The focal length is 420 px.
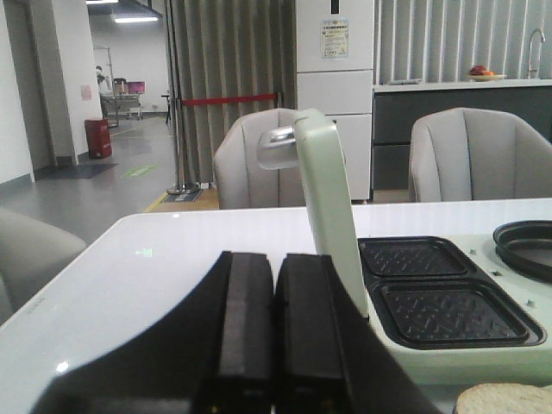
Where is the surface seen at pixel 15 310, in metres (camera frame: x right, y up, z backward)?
(-0.420, -0.196, -0.683)

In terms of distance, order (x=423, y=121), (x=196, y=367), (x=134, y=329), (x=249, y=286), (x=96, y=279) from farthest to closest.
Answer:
(x=423, y=121) → (x=96, y=279) → (x=134, y=329) → (x=249, y=286) → (x=196, y=367)

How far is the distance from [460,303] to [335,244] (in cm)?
18.4

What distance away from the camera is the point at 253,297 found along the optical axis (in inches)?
3.72

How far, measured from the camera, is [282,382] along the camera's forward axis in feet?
0.233

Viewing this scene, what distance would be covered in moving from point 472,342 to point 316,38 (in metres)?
3.039

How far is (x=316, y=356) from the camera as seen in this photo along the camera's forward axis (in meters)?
0.075

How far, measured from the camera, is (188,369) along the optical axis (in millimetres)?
68

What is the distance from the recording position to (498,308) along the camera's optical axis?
41.6 cm

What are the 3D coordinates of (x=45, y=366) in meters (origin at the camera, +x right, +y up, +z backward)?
(-0.238, -0.185, -0.439)

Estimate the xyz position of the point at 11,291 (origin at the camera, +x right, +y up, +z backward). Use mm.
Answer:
(-424, -165, -681)

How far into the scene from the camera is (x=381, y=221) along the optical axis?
832 millimetres

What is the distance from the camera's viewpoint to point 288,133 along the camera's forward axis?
38.9cm

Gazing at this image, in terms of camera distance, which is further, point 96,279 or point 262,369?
point 96,279

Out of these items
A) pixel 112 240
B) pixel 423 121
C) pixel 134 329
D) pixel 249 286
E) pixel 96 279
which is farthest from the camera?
pixel 423 121

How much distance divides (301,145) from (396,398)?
268mm

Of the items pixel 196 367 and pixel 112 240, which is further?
pixel 112 240

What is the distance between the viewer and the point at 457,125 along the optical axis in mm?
1391

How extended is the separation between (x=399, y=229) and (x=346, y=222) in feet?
1.621

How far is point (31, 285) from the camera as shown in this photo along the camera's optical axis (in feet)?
2.269

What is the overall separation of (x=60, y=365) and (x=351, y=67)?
3046 mm

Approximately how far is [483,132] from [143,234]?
1118 millimetres

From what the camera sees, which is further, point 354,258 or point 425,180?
point 425,180
